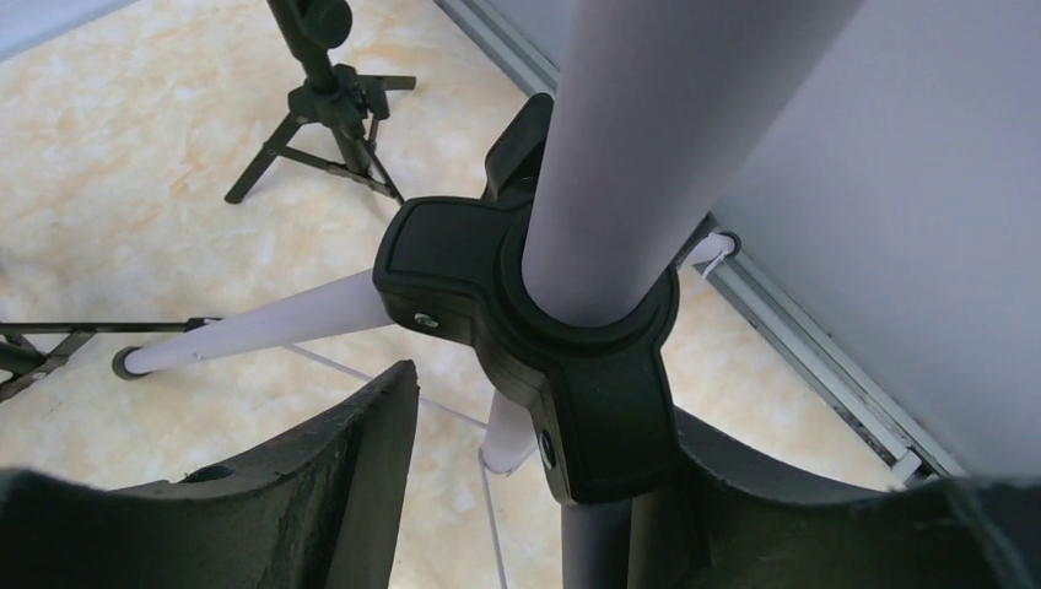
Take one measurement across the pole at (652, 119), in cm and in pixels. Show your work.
True size ≈ 2.0 cm
Edge pixels: (568, 57), (729, 176)
Size in pixels = √((729 - 568)² + (176 - 57)²) = 200 px
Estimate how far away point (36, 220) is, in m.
0.35
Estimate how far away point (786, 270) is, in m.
0.37
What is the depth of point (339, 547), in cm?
8.3
